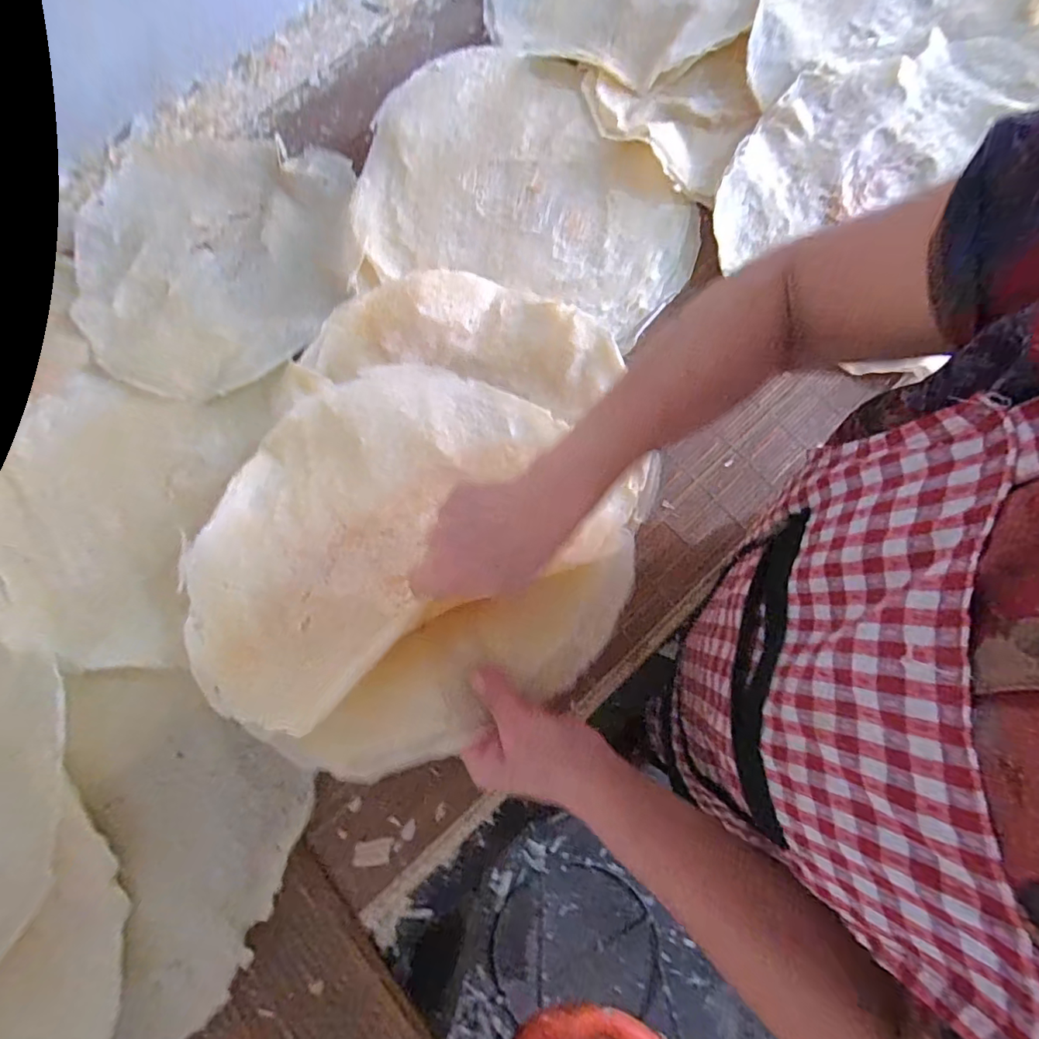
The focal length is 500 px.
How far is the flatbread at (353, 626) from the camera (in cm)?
42.4
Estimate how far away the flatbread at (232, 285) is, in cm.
57.3
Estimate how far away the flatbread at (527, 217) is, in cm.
59.3
